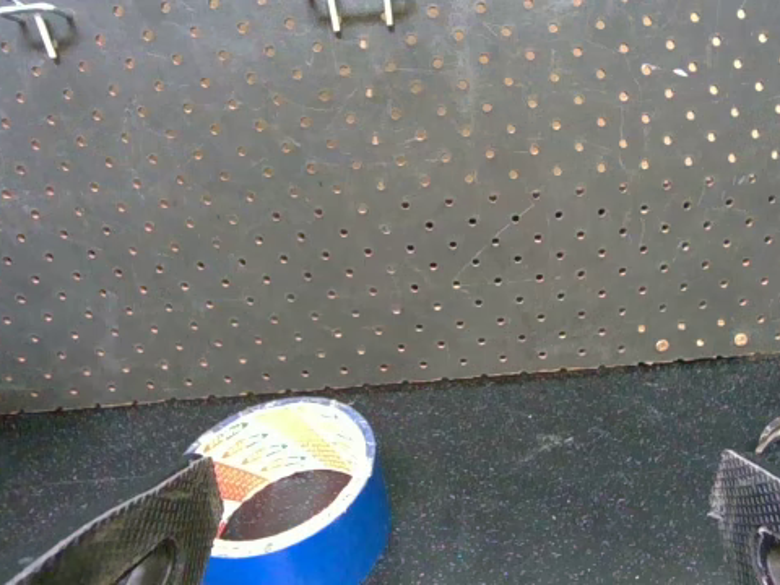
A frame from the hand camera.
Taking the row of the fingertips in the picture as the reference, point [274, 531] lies below it.
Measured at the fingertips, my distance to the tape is 0.213 m.
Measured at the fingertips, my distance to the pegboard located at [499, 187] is 0.232 m.
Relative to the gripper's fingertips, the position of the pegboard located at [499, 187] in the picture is higher.
